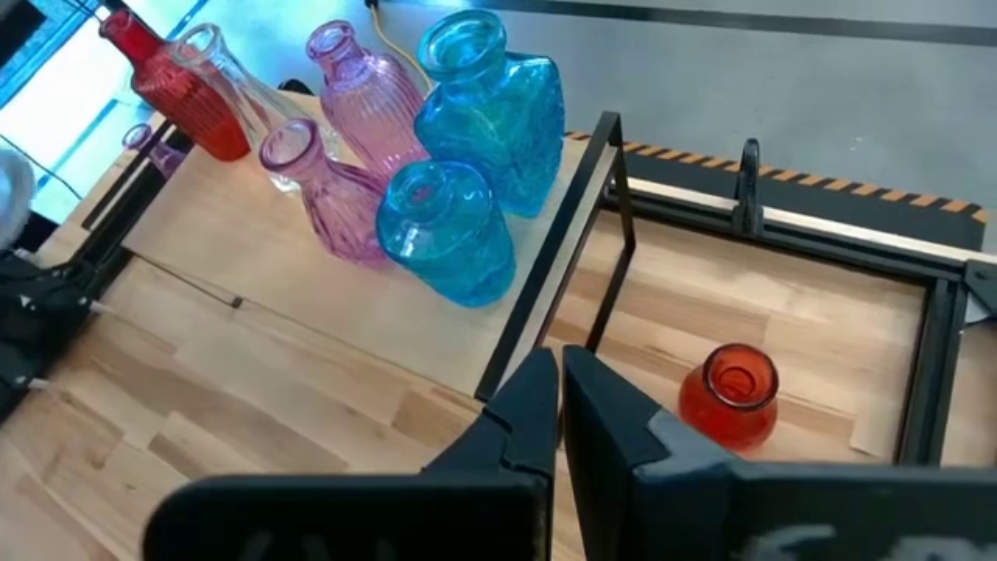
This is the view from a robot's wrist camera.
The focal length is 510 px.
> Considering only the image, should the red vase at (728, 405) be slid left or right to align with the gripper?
Left.
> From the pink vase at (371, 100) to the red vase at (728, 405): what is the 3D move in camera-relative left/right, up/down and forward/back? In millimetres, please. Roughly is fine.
219 millimetres to the right, 187 millimetres down and 3 millimetres forward.
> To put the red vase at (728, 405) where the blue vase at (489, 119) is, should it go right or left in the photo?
Left.
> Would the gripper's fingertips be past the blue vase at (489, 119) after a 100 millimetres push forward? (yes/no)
No.
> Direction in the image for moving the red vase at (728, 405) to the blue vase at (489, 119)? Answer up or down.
Up.
